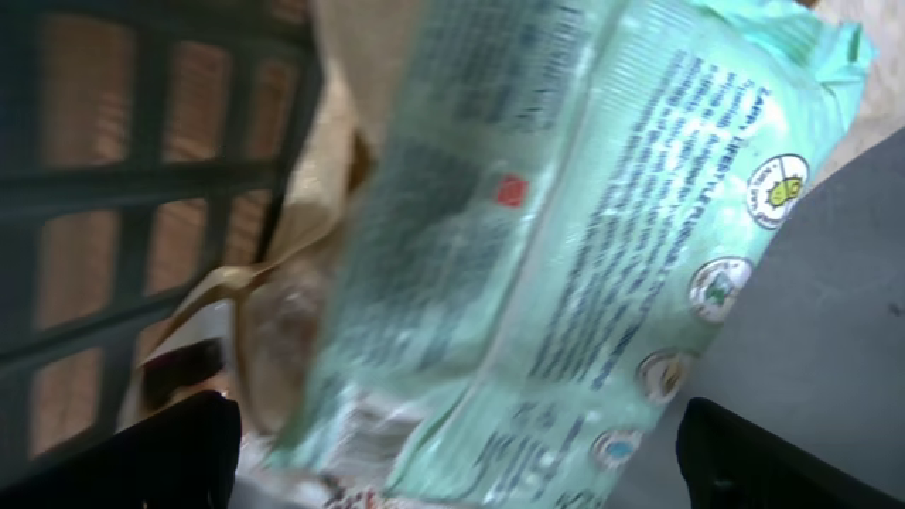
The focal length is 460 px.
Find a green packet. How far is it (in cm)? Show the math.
Pixel: (617, 133)
Endpoints: (376, 178), (733, 302)
Size in pixels = √((733 − 376)² + (302 − 178)²) = 378 px
Actual size ≈ 6.8 cm
Depth = focal length × actual size ÷ size in pixels = 460 × 6.8 ÷ 378 = 8.3 cm
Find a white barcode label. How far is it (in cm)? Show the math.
Pixel: (378, 422)
Endpoints: (340, 429), (403, 450)
Size in pixels = √((403 − 340)² + (450 − 429)²) = 66 px
Actual size ≈ 1.3 cm
Depth = focal length × actual size ÷ size in pixels = 460 × 1.3 ÷ 66 = 9.1 cm
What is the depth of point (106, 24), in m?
0.080
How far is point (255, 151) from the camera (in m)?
0.125
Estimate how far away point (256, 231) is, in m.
0.139
